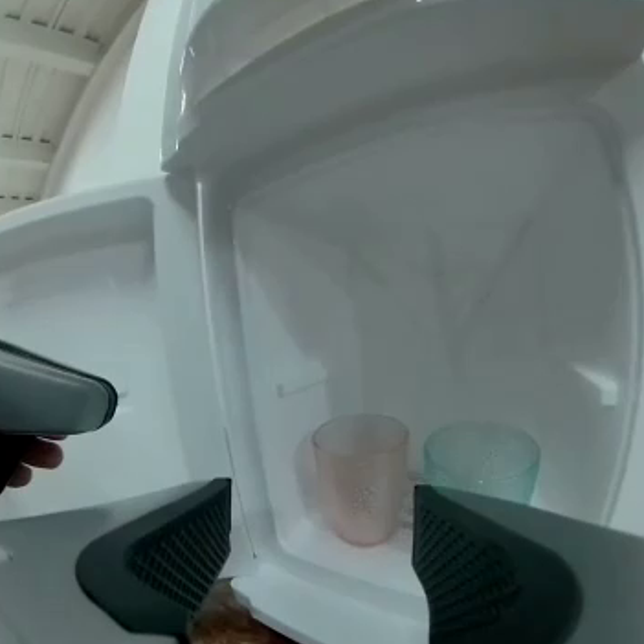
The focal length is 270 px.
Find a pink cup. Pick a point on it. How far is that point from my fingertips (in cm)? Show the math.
Where the fingertips would meet: pixel (307, 484), depth ~ 10.7 cm
Pink cup: pixel (360, 476), depth ~ 19.4 cm
Forward = object depth - fingertip depth = 19.4 - 10.7 = 8.7 cm
Right of the fingertips ~ 3.4 cm
Down from the fingertips ~ 3.8 cm
Distance = sqrt(forward**2 + right**2 + down**2) = sqrt(8.7**2 + 3.4**2 + 3.8**2) = 10.1 cm
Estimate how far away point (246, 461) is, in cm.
20.9
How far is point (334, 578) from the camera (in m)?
0.192
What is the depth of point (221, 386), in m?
0.200
